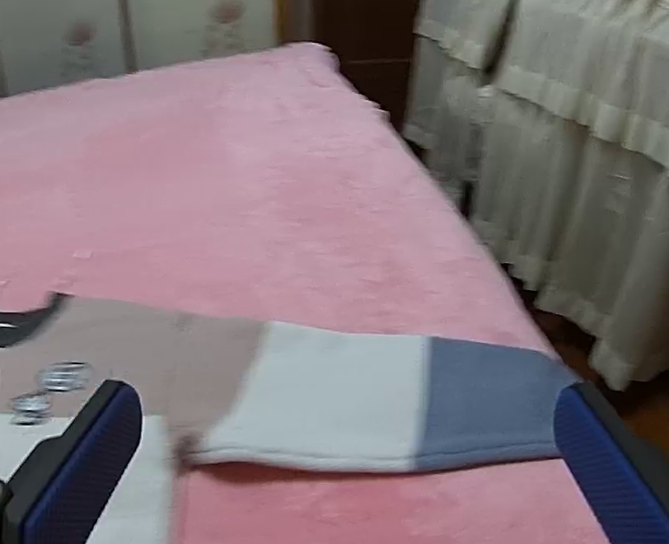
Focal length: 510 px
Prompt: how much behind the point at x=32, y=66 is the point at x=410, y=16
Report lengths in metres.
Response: 0.78

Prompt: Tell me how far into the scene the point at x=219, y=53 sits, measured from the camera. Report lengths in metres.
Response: 2.15

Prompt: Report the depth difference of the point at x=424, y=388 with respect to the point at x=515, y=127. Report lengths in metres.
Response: -0.82

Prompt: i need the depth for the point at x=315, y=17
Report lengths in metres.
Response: 2.70

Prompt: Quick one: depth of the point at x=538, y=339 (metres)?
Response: 0.47

